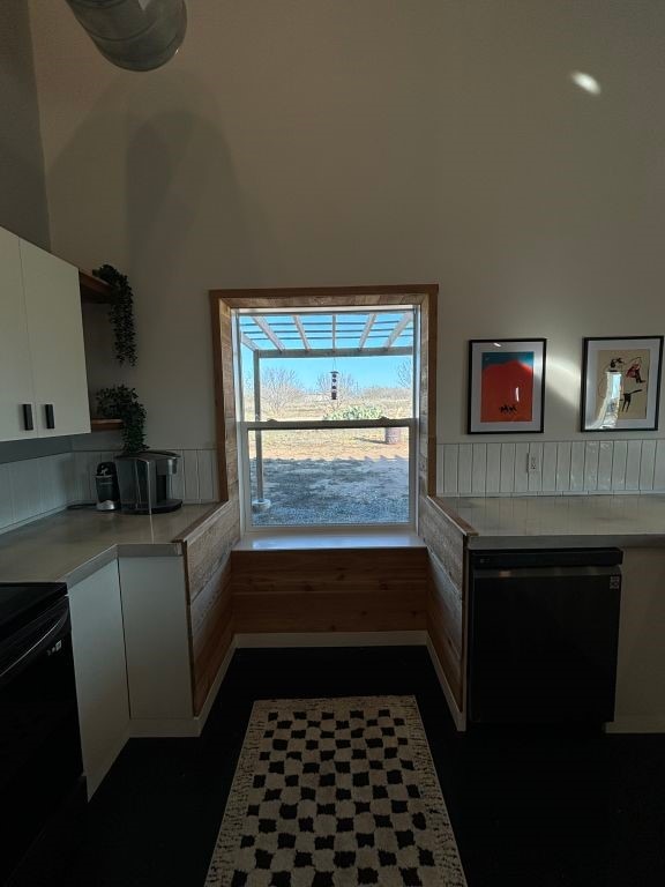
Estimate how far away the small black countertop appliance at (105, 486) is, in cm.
220.3
